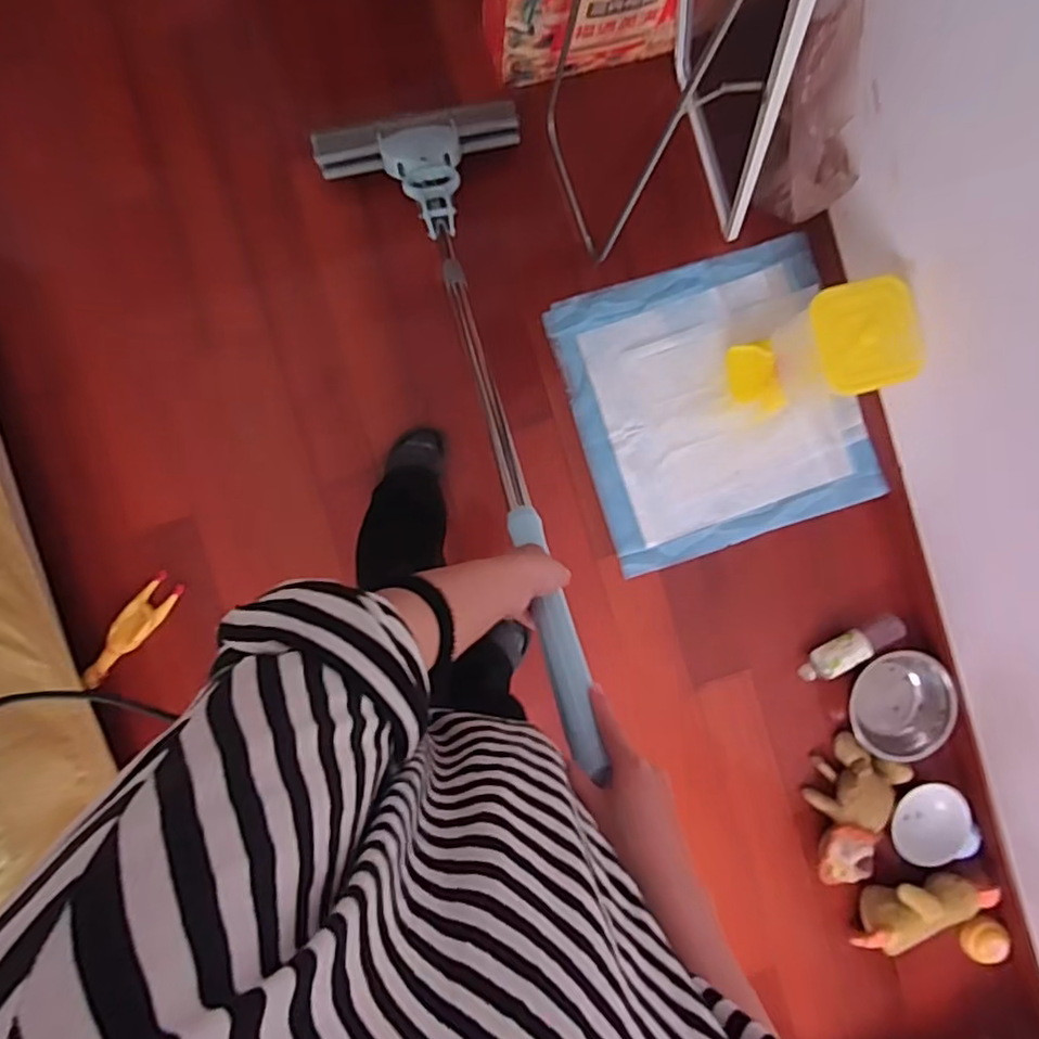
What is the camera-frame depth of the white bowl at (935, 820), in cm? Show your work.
Edges: (889, 831), (979, 831)
Actual span parallel to the image plane ≈ 18.1 cm
Span in the image = 979 − 889 = 90 px
Focal length ≈ 670 px
Depth = focal length × actual span / span in the image = 670 × 18.1 / 90 = 134.7 cm
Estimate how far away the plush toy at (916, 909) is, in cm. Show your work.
Edges: (861, 925), (1001, 898)
Actual span parallel to the image plane ≈ 28.7 cm
Span in the image = √((1001 − 861)² + (925 − 898)²) = 143 px
Depth = focal length × actual span / span in the image = 670 × 28.7 / 143 = 134.5 cm
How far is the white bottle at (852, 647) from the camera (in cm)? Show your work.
Edges: (800, 676), (903, 622)
Actual span parallel to the image plane ≈ 23.7 cm
Span in the image = √((903 − 800)² + (676 − 622)²) = 116 px
Depth = focal length × actual span / span in the image = 670 × 23.7 / 116 = 136.9 cm
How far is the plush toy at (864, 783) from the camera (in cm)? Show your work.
Edges: (811, 758), (895, 807)
Actual span parallel to the image plane ≈ 19.6 cm
Span in the image = √((895 − 811)² + (807 − 758)²) = 97 px
Depth = focal length × actual span / span in the image = 670 × 19.6 / 97 = 135.4 cm
